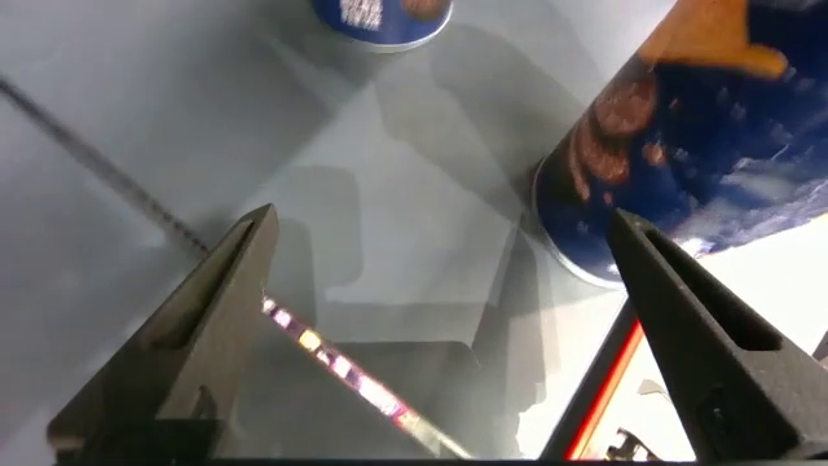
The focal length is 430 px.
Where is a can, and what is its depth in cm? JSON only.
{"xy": [390, 25], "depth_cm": 18.4}
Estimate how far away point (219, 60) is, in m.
0.185
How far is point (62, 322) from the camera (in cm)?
14.5
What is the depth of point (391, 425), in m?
0.145
